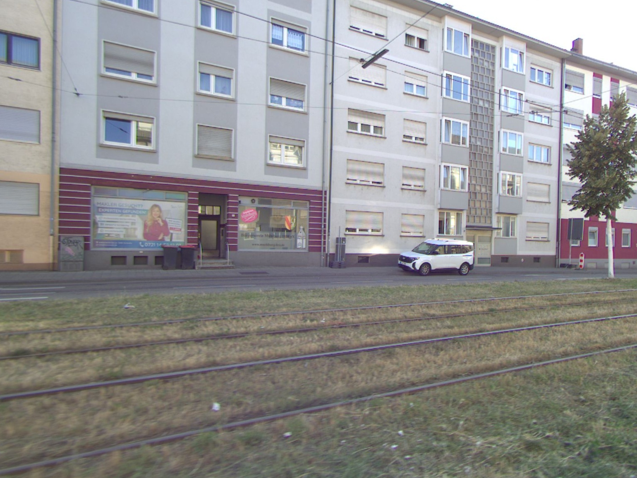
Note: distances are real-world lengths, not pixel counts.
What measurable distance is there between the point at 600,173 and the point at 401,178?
1050 centimetres

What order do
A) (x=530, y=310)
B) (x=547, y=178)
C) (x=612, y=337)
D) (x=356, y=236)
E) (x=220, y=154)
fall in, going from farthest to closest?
(x=547, y=178) → (x=356, y=236) → (x=220, y=154) → (x=530, y=310) → (x=612, y=337)

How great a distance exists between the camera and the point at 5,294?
1225 cm

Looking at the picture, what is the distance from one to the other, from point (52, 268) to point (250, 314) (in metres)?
12.9

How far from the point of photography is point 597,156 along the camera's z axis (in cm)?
1734

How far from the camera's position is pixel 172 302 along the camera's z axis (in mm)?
9516

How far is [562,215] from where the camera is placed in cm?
3032

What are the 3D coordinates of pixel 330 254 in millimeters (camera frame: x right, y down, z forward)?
(682, 840, 22560)

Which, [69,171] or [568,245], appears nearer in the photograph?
[69,171]

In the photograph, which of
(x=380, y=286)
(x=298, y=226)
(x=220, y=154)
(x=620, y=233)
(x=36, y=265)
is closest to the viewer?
(x=380, y=286)

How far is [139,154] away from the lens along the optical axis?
60.7 ft

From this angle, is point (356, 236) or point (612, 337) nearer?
point (612, 337)

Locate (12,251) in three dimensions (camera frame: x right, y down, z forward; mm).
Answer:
(-11904, 491, 16808)

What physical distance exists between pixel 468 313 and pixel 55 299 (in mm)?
9353

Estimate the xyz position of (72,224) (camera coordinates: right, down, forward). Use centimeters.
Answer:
(-1005, -58, 1751)

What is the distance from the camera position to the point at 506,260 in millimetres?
27870

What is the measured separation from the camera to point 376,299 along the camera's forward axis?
10.1 metres

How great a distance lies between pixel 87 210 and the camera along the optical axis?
17803 mm

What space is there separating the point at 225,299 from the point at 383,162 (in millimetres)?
16075

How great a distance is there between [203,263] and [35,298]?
8495mm

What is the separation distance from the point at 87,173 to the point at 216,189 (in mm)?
5219

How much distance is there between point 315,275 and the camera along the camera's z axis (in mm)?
18631

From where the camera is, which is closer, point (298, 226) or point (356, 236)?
point (356, 236)
